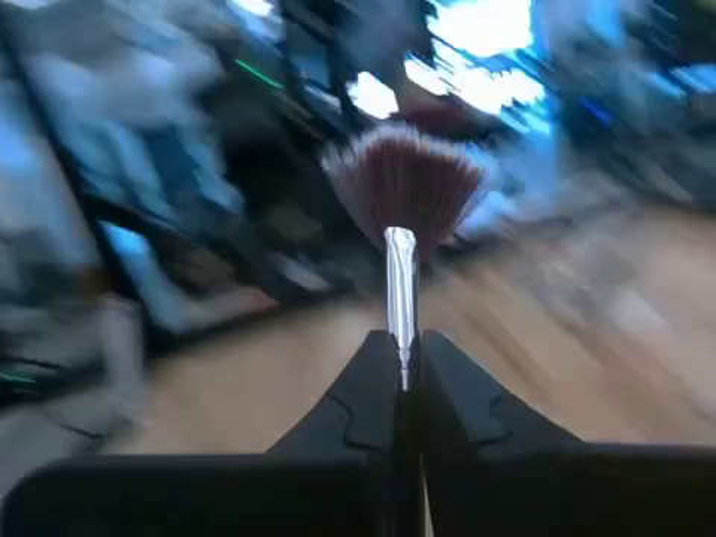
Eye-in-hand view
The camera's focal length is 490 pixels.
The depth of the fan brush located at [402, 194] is 12 cm.
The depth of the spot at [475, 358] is 45 cm.
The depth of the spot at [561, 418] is 35 cm.
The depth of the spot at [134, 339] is 63 cm.
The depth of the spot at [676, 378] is 35 cm.
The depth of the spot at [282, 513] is 4 cm.
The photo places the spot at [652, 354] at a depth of 38 cm.
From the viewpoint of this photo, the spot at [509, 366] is 42 cm away.
